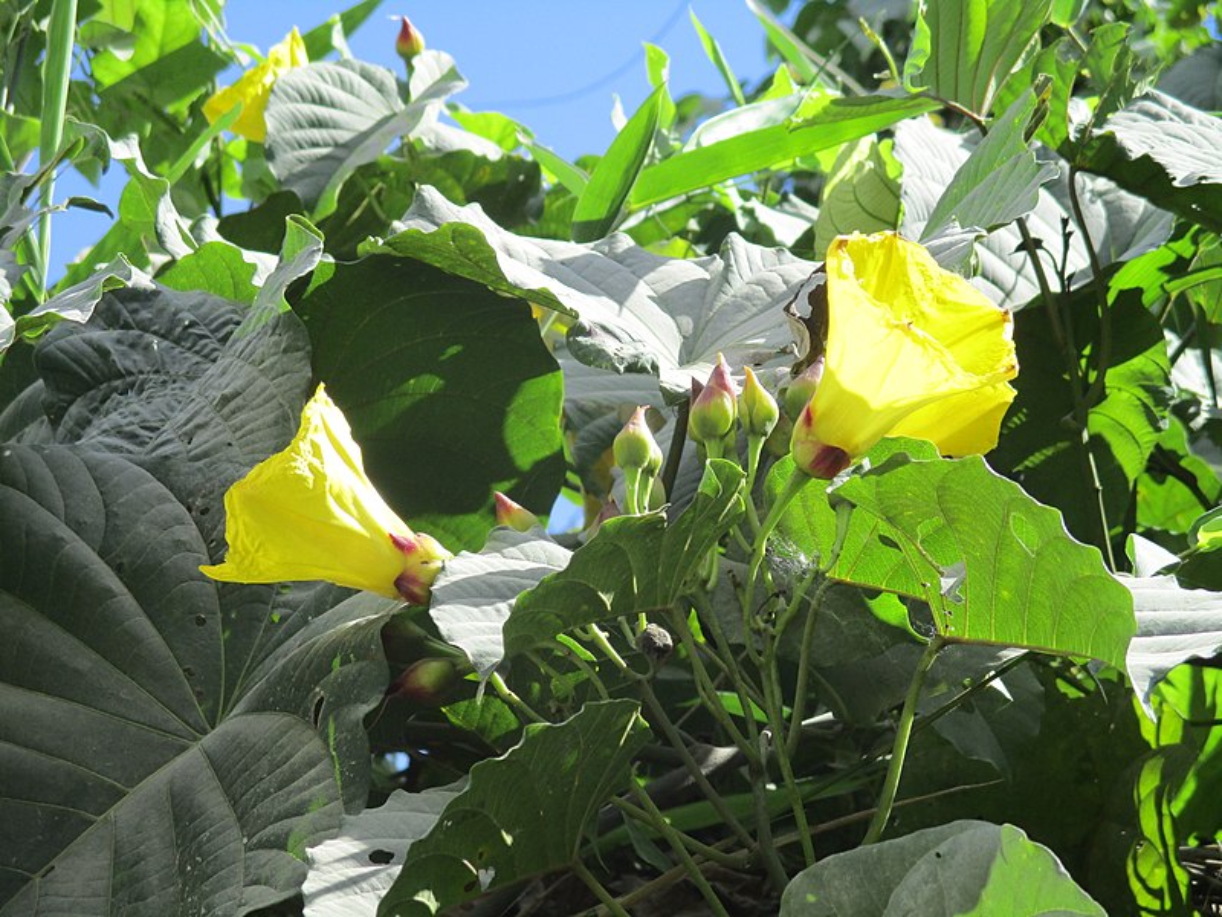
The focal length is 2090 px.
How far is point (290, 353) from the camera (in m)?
0.59
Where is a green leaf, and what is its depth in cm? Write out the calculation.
Location: (622, 289)
Edge pixels: (365, 246), (790, 335)
Apparent span = √((790 − 365)² + (335 − 246)²) = 434 px
True span ≈ 12.5 cm
Distance from the camera = focal length × true span / apparent span = 2090 × 12.5 / 434 = 60.2 cm
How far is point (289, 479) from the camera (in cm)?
50.4
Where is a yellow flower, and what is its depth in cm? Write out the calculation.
Location: (323, 520)
Edge pixels: (240, 480), (436, 575)
Apparent span = √((436 − 240)² + (575 − 480)²) = 218 px
True span ≈ 5.4 cm
Distance from the camera = focal length × true span / apparent span = 2090 × 5.4 / 218 = 51.8 cm
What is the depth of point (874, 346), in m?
0.48
